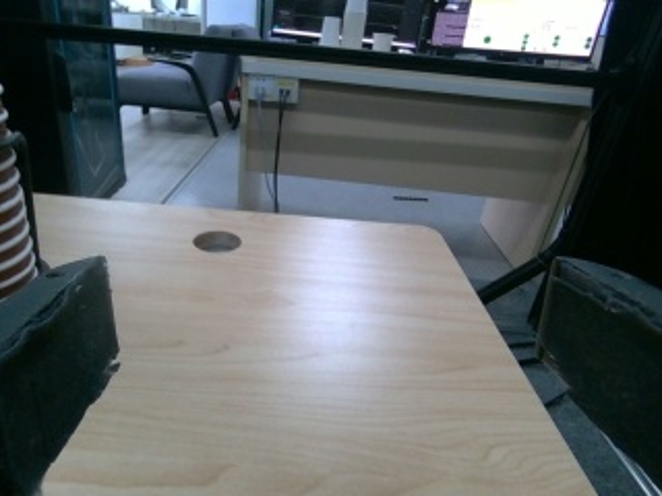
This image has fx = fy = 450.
Query: Is point (582, 368) farther from the camera than point (375, 294), or is it the other way around?
Result: point (375, 294)
Query: Please tell me the depth of point (437, 104) as seen from the camera. Give it in metres.
Result: 1.583
Query: What's the range from the camera to point (394, 236), in metres?
Result: 0.521
Query: what is distance of point (561, 106) to the camera
Give it in metres.
Result: 1.593
